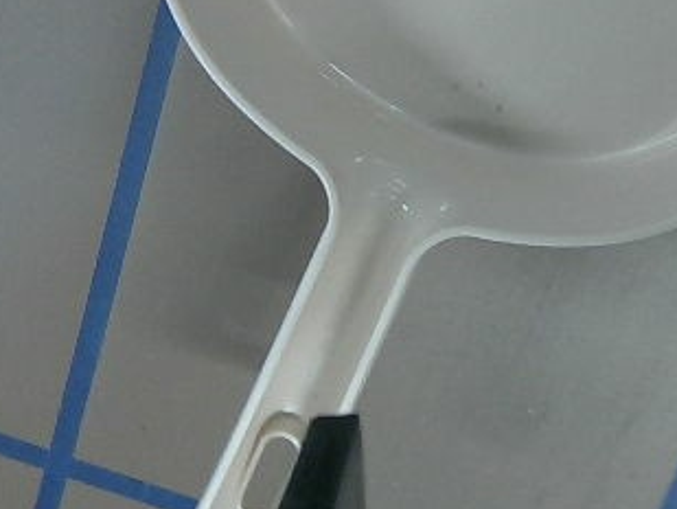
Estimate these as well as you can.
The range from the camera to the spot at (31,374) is 42.9 centimeters.
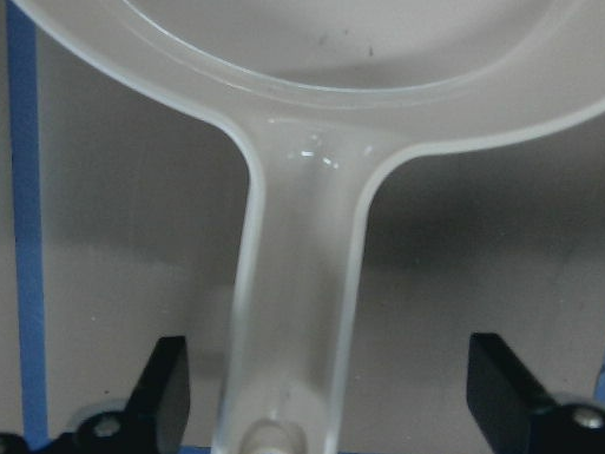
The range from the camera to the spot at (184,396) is 14.2 centimeters.
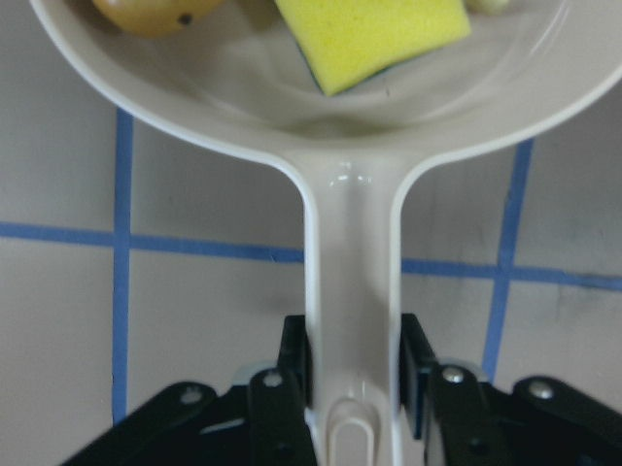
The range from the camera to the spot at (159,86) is 17.3 centimeters.
